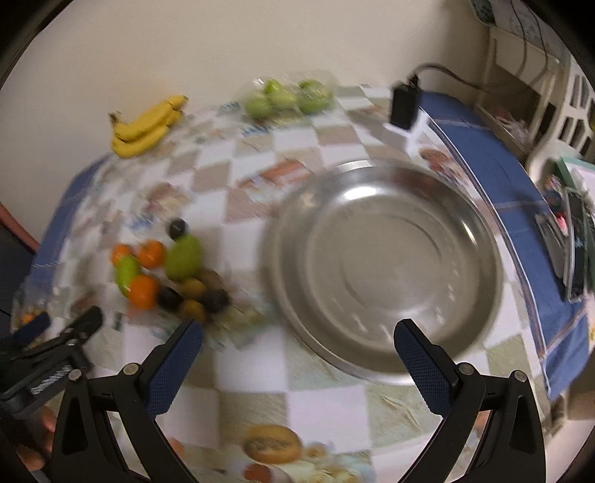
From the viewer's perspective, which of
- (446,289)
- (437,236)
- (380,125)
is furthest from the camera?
(380,125)

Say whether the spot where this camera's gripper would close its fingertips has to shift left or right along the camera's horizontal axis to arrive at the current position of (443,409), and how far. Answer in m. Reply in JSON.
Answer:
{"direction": "right", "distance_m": 0.051}

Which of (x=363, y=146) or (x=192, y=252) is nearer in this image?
(x=192, y=252)

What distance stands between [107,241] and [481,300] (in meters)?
0.514

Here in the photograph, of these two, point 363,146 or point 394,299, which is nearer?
point 394,299

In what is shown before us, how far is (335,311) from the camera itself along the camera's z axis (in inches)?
7.75

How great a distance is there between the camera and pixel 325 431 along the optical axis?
0.476 feet

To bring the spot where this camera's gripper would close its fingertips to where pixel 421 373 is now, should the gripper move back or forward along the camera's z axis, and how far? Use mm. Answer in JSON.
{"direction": "back", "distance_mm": 56}

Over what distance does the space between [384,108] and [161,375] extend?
0.489 metres

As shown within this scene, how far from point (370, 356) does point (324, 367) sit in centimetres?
3.9

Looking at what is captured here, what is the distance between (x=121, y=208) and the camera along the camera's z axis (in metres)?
0.315

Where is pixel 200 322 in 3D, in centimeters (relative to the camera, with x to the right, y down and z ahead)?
(-9.0, 6.3, 19.5)

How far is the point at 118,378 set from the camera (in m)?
0.054

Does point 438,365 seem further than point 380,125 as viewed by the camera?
No

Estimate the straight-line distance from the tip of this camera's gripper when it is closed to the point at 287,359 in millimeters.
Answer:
76

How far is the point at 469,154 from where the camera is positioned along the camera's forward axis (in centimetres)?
27.6

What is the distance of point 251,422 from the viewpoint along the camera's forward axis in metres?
0.156

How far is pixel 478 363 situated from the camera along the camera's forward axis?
0.148m

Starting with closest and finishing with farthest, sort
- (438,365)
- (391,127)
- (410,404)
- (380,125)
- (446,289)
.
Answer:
(438,365)
(410,404)
(446,289)
(391,127)
(380,125)

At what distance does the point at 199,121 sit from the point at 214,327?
0.450 metres

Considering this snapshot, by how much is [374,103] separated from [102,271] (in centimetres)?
57.6

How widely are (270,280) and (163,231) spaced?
173mm

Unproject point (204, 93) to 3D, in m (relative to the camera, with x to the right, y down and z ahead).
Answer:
(-0.218, -0.385, 0.409)

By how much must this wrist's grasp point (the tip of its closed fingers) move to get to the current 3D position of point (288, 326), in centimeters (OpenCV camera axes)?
(-0.8, 2.7, 6.7)

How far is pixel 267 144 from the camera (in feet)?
1.058

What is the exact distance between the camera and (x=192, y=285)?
0.206 m

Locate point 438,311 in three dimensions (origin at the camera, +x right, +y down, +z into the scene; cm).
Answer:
(13.4, 5.3, 18.1)
